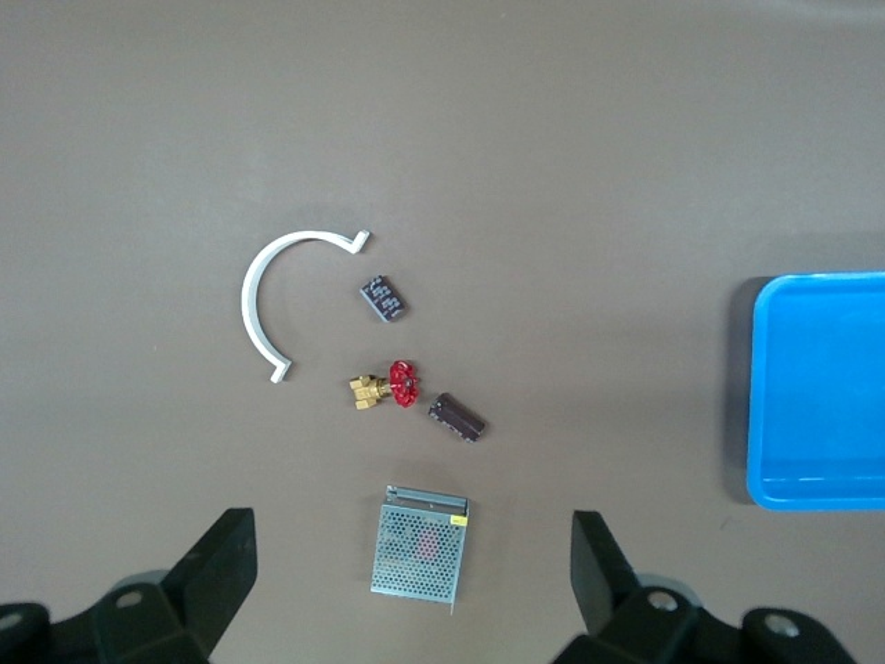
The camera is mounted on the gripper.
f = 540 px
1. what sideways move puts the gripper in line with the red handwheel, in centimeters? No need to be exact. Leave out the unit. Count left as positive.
4
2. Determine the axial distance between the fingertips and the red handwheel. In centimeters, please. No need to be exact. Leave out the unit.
42
